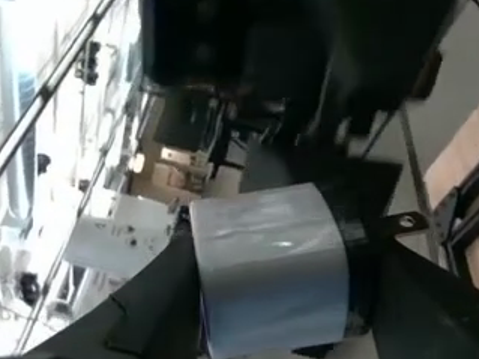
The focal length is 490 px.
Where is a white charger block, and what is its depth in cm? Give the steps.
Pixel: (269, 244)
Edge pixels: (260, 190), (284, 349)
Apparent span = √((284 - 260)² + (349 - 190)²) = 161 px
Physical span ≈ 3.3 cm
Depth = focal length · physical span / apparent span = 490 · 3.3 / 161 = 10.0 cm
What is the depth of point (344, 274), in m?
0.090
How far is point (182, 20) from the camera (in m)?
0.173
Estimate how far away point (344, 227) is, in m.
0.095
